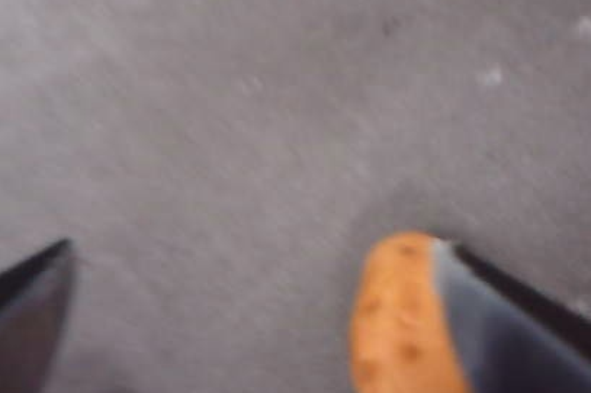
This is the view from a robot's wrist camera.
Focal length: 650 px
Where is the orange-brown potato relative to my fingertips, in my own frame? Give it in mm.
right 60 mm / down 112 mm / forward 111 mm
